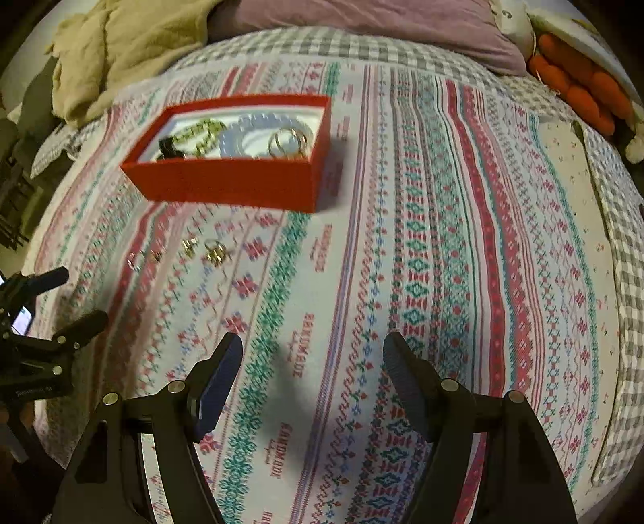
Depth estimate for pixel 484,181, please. 0.198 metres.
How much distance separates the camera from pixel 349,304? 0.163 metres.
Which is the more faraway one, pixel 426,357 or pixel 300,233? Pixel 300,233.
